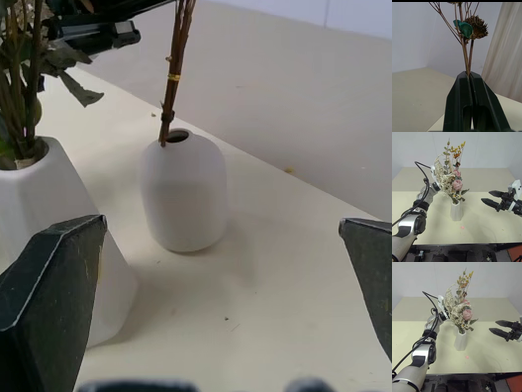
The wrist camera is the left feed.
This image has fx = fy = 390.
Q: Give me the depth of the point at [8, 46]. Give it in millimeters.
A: Estimated at 189mm.
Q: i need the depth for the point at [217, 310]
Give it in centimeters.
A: 29.3cm or so.
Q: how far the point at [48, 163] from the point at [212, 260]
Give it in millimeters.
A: It's about 164mm.
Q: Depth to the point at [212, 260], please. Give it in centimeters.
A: Roughly 32.6cm from the viewpoint.
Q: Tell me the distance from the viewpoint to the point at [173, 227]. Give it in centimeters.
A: About 30.8cm.
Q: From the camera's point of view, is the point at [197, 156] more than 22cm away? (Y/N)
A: Y
